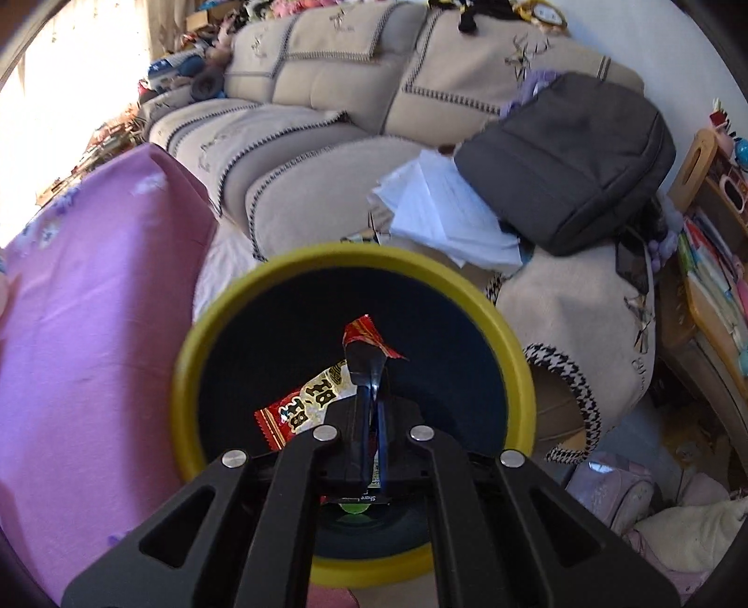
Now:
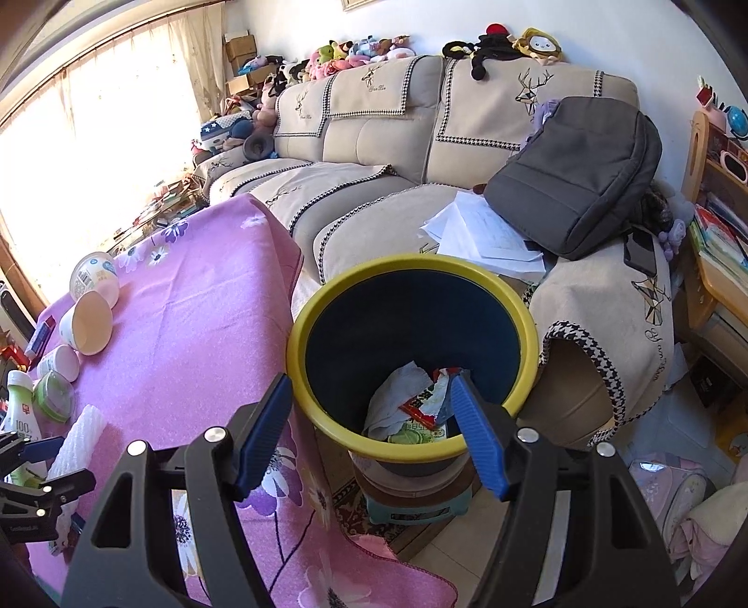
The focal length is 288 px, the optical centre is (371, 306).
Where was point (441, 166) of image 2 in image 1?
[404, 119]
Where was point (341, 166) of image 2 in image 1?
[291, 110]
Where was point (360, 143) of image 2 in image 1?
[316, 86]
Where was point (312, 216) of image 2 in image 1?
[248, 165]
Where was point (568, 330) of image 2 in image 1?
[555, 360]
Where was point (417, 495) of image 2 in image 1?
hidden
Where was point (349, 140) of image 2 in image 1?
[304, 82]
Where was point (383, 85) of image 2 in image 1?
[352, 27]
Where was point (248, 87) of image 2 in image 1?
[207, 23]
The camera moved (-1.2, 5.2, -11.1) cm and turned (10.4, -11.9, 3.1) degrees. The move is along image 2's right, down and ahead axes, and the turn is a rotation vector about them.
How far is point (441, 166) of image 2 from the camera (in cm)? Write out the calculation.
Match in image 1: (404, 119)
Lens distortion: too large to triangulate
Estimated depth ~ 100.5 cm
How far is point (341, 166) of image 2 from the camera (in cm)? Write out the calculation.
Match in image 1: (291, 110)
Lens distortion: too large to triangulate
Estimated depth ~ 123.7 cm
